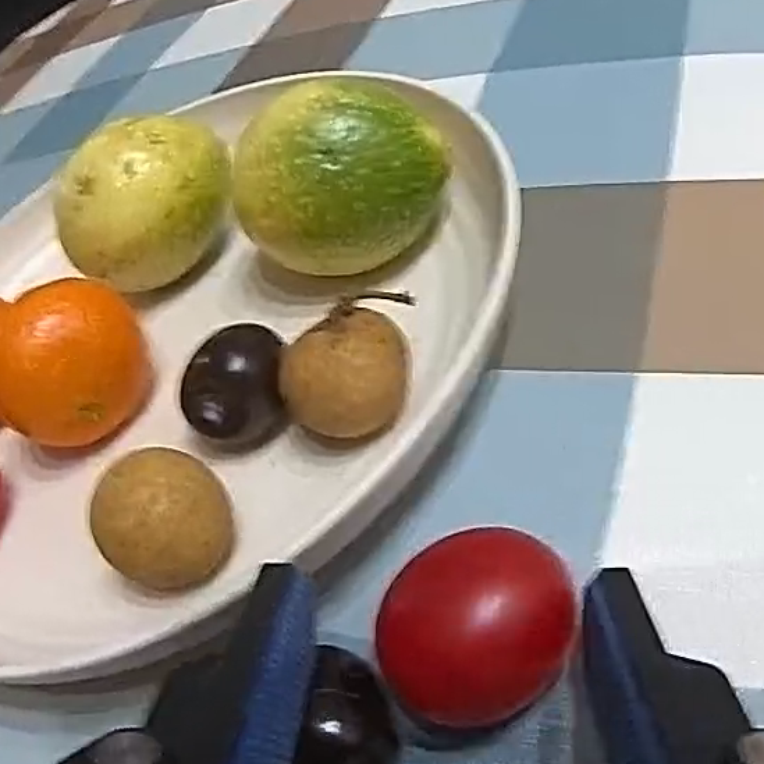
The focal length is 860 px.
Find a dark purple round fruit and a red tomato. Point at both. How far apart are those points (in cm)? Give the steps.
Dark purple round fruit: pixel (230, 386), depth: about 17.3 cm
Red tomato: pixel (476, 625), depth: about 12.0 cm
Offset across the image: about 6.0 cm
Depth offset = 17.3 - 12.0 = 5.3 cm
Distance = sqrt(offset across the image^2 + depth offset^2) = sqrt(6.0^2 + 5.3^2) = 8.0 cm
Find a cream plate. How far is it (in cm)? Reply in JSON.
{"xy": [36, 606], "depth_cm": 17.5}
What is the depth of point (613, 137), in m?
0.230
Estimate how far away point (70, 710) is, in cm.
15.9
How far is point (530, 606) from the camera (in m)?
0.121
